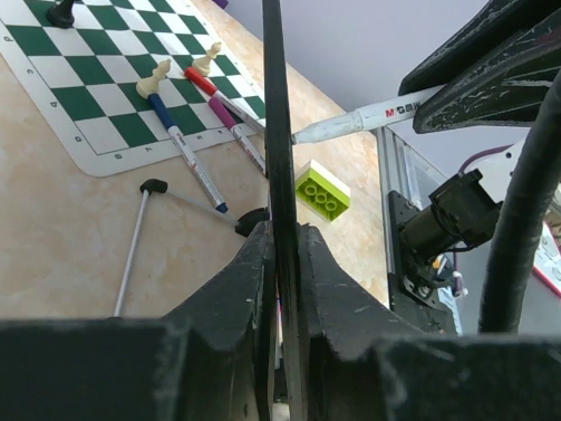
Operator: Is the marker seen at <377, 114> within 2 cm of the gripper's line of approach?
Robot: No
Operator: Would the marker seen at <377, 114> remain out ahead of the end effector after it moves 3.8 cm forward?
Robot: Yes
